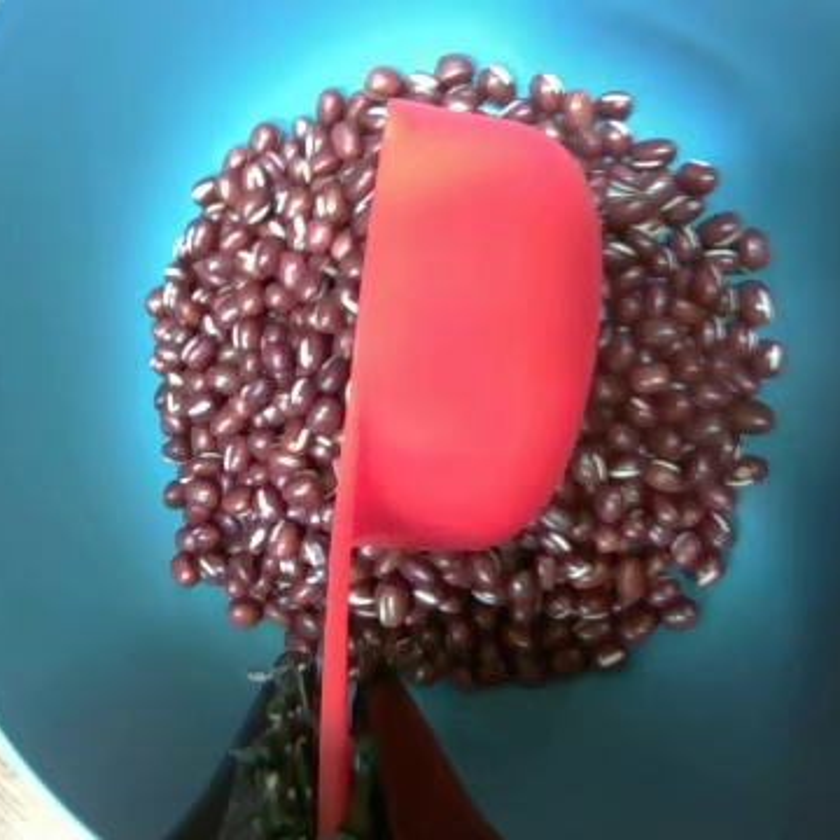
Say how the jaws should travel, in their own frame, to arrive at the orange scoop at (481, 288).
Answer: 1.7 cm to the right, 4.4 cm up, 2.9 cm forward
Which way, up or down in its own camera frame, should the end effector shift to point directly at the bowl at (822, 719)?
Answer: down
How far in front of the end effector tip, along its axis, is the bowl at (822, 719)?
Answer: 0.6 cm
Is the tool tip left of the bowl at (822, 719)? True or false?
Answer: true
